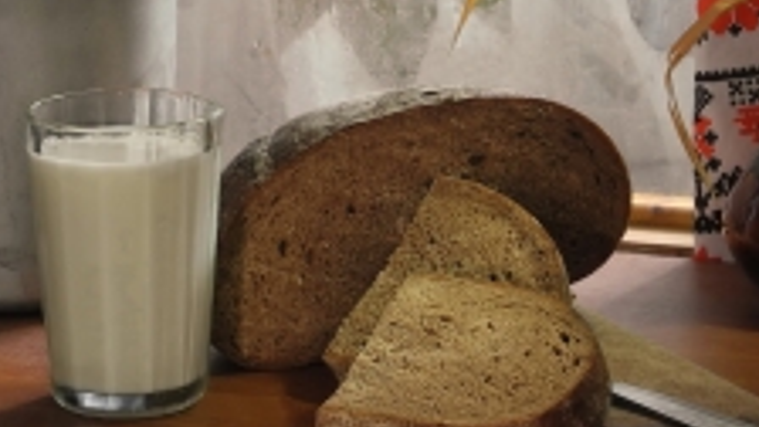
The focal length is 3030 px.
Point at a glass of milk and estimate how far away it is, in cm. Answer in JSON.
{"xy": [127, 245], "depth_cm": 110.0}
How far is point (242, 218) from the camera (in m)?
1.15
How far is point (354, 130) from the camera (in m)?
1.15
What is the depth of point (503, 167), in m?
1.17
